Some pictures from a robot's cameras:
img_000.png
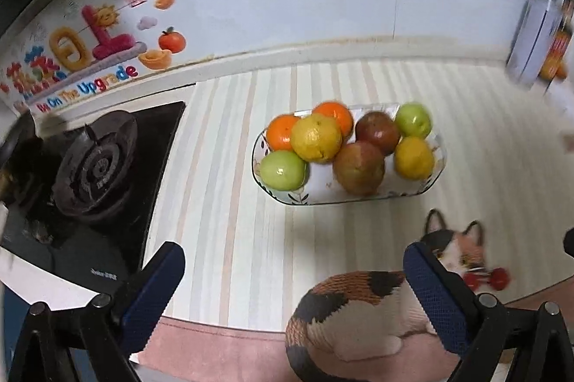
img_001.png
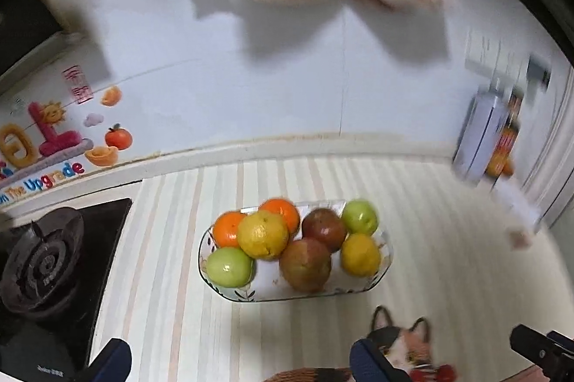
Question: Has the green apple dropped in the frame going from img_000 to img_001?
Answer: yes

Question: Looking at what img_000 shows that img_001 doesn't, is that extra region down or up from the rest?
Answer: down

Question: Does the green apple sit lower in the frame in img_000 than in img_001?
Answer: no

